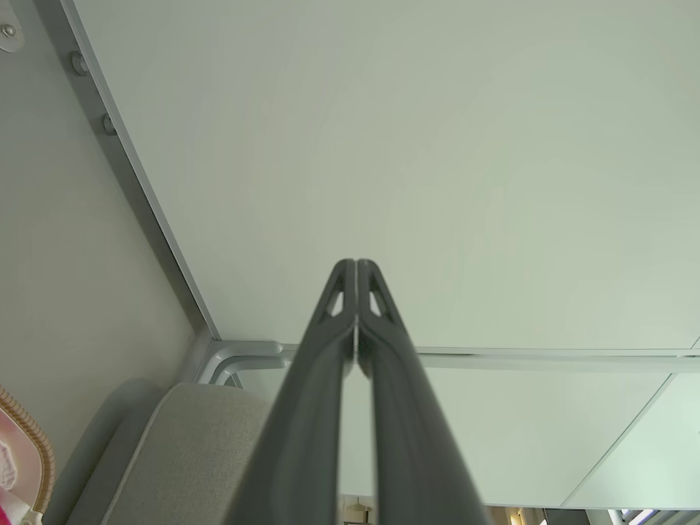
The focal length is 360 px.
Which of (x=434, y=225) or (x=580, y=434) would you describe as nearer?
(x=434, y=225)

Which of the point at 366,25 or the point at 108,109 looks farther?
the point at 108,109

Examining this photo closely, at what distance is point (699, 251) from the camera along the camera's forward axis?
2.081 ft

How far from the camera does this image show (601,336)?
815mm

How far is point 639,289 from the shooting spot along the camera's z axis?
709 millimetres

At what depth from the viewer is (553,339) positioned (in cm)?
83.6

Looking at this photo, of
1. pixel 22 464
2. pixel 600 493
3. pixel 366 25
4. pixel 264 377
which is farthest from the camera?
pixel 600 493

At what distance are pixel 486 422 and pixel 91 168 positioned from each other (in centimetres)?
119.6

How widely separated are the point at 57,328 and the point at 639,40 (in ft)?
3.051

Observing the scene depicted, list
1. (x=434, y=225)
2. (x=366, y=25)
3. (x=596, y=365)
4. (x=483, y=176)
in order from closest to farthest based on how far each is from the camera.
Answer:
(x=366, y=25) < (x=483, y=176) < (x=434, y=225) < (x=596, y=365)

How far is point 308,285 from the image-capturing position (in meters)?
0.782

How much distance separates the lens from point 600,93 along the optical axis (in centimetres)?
48.0

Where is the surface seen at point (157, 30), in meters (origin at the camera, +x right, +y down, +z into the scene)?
(-0.272, -0.329, 0.473)

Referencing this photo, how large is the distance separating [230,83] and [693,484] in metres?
2.022

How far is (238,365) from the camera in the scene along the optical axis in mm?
972

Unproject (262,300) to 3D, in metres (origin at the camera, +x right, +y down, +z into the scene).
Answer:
(-0.203, 0.086, 0.819)

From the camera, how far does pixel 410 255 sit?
0.707 m

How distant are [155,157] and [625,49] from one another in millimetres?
726

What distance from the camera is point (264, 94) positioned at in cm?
52.3

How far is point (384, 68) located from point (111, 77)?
1.380 ft

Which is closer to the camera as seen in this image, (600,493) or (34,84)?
(34,84)

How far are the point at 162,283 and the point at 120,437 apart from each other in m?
0.333

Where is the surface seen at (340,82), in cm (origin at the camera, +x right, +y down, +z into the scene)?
(-1.3, -26.2, 50.4)
